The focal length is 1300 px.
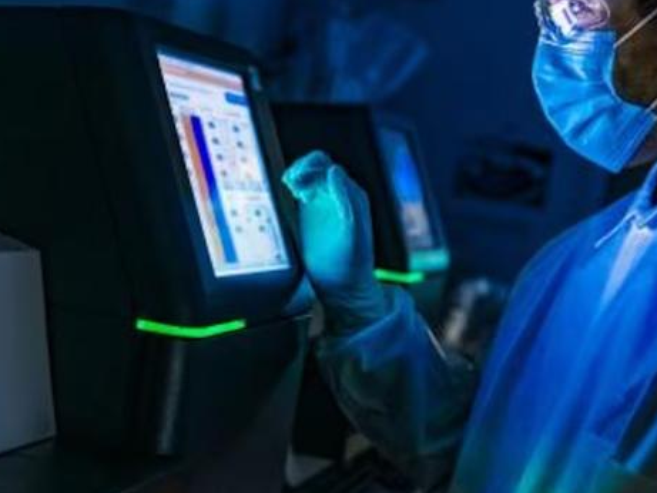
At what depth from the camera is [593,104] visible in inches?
47.1

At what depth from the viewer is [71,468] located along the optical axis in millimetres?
958

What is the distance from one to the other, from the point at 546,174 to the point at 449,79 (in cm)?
33

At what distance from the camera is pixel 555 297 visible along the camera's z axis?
4.26ft

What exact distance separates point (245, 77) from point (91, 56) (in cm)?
31

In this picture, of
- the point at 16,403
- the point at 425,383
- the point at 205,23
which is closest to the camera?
the point at 16,403

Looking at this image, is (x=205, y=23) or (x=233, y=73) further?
(x=205, y=23)

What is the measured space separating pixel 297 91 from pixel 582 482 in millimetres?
1911

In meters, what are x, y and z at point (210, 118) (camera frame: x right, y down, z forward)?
(-0.10, -0.11, 1.16)

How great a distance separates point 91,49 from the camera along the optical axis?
98 cm

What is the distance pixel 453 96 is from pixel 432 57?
0.11 m

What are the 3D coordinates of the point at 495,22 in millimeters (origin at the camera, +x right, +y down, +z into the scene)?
(396, -533, 3079)

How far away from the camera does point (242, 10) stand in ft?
9.04

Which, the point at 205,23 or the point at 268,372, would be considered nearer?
the point at 268,372

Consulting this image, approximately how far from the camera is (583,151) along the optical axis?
124 cm

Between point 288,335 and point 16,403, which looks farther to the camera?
point 288,335

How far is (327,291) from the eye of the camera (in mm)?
1377

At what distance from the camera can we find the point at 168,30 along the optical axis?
42.4 inches

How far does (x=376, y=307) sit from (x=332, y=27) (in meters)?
1.61

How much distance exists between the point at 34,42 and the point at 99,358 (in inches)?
9.6

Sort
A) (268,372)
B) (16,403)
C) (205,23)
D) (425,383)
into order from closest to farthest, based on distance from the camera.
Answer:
(16,403)
(268,372)
(425,383)
(205,23)

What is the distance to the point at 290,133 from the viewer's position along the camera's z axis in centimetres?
211

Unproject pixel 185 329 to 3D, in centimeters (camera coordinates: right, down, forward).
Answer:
(-11, 6, 98)
